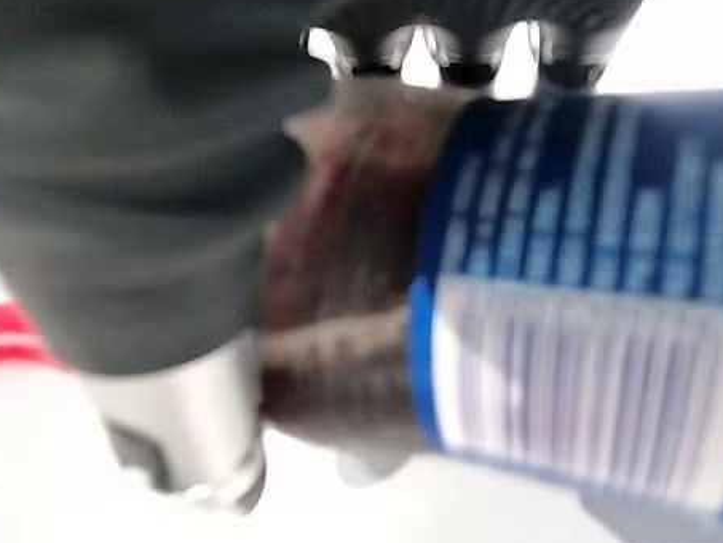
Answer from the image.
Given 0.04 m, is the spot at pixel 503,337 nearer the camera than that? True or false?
false
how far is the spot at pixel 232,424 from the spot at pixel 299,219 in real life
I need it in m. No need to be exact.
0.04 m
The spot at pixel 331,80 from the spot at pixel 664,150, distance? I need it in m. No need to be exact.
0.04 m
